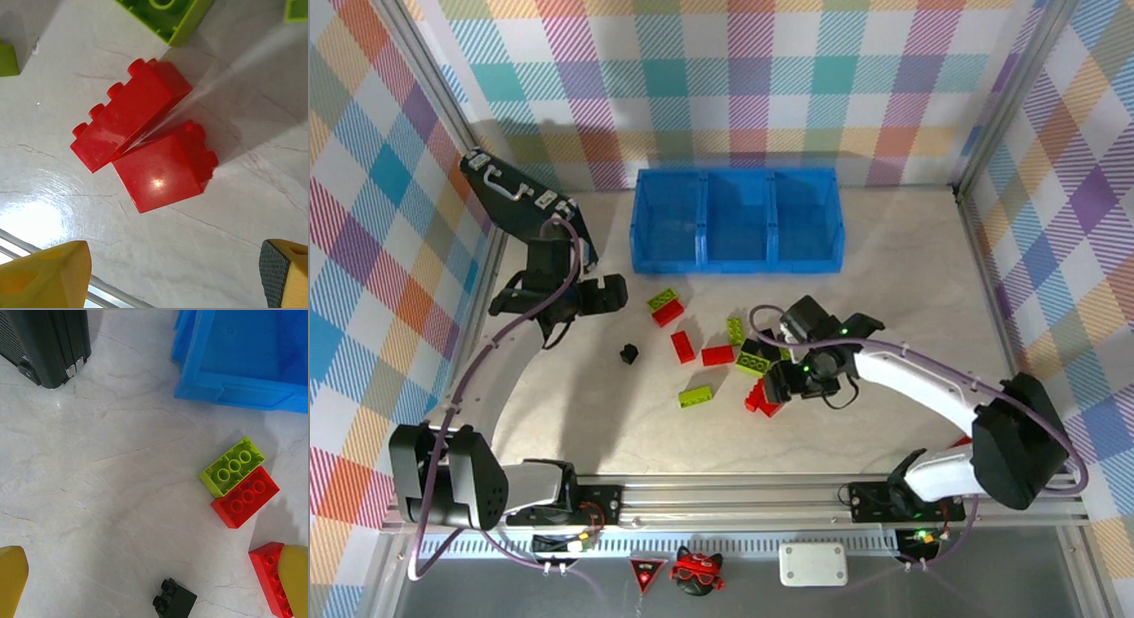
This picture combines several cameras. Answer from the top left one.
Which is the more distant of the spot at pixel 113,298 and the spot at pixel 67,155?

the spot at pixel 113,298

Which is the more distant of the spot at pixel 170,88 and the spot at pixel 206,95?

the spot at pixel 206,95

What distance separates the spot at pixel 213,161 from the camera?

0.139 meters

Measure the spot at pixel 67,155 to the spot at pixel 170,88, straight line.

0.104 meters

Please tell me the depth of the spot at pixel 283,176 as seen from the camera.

0.138 meters

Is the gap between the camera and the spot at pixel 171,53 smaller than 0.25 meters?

yes

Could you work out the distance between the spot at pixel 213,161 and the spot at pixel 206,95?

0.035 meters

